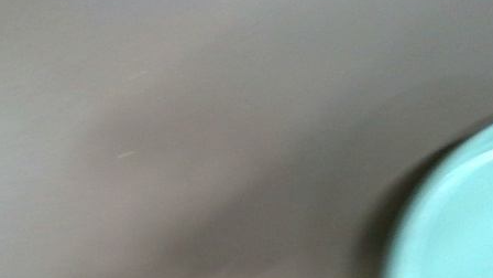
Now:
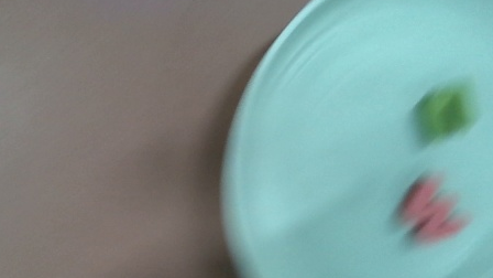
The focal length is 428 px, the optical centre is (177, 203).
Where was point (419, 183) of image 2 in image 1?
out of view
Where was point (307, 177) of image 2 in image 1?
out of view
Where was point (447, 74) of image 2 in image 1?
out of view
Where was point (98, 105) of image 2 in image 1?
[267, 256]
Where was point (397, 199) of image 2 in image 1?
out of view
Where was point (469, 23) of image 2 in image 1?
out of view
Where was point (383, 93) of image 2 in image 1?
out of view
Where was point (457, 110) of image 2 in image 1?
out of view
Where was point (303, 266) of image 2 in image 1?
out of view
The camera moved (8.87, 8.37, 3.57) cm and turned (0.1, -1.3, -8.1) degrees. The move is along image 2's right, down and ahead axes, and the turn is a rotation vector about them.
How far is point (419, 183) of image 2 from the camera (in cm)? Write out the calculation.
Match in image 1: out of view, so can't triangulate
Estimated depth: about 21.7 cm
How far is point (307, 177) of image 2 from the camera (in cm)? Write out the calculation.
Match in image 1: out of view, so can't triangulate
Estimated depth: about 21.0 cm
